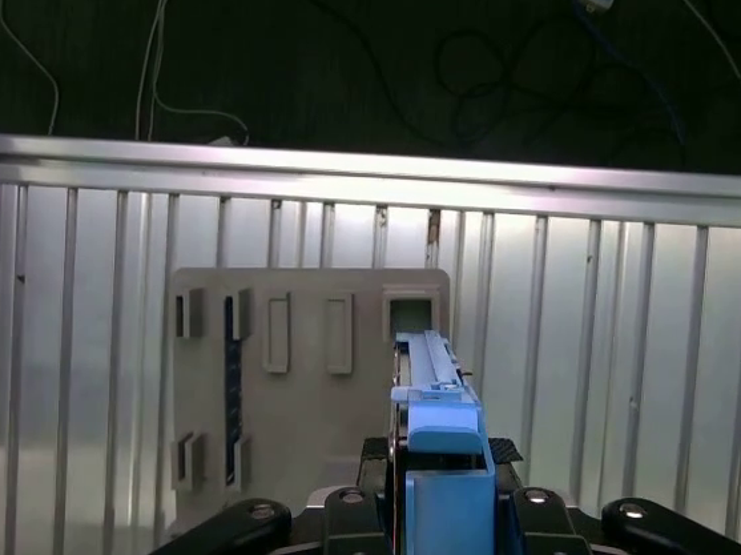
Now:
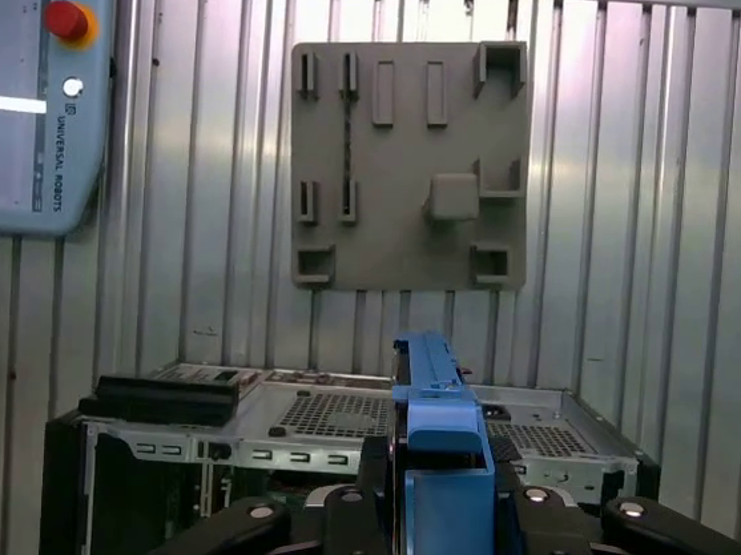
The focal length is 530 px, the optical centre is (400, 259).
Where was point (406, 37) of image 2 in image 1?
[307, 262]
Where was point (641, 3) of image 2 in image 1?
[589, 217]
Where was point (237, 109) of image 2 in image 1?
[113, 341]
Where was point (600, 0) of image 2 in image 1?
[539, 214]
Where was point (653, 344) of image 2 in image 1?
out of view
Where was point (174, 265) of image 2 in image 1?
[45, 518]
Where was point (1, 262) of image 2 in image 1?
out of view
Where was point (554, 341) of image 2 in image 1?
out of view
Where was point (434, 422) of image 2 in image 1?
moved
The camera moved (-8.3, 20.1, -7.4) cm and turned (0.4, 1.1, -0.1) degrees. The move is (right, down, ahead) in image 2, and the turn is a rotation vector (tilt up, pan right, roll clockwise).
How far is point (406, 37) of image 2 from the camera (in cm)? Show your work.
Match in image 1: (307, 262)
Lens distortion: small
Corrected for the turn = (307, 262) rotated by (-0.4, -1.1, 0.1) degrees = (296, 266)
Disparity in y = 266 - 37 = 229 px
Pixels from centre = 266 - 259 = 7 px
Depth = (focal length * move down - pixels from centre * move ahead) / disparity = (530 * 20.1 - 7 * (-7.4)) / 229 = (10653 - (-51.8)) / 229 = 10704.8 / 229 = 46.7 cm
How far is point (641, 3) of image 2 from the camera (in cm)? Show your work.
Match in image 1: (589, 217)
Lens distortion: small
Corrected for the turn = (589, 217) rotated by (-0.4, -1.1, 0.1) degrees = (578, 221)
Disparity in y = 221 - 3 = 218 px
Pixels from centre = 221 - 259 = -38 px
Depth = (focal length * move down - pixels from centre * move ahead) / disparity = (530 * 20.1 - (-38) * (-7.4)) / 218 = (10653 - 281.2) / 218 = 10371.8 / 218 = 47.6 cm
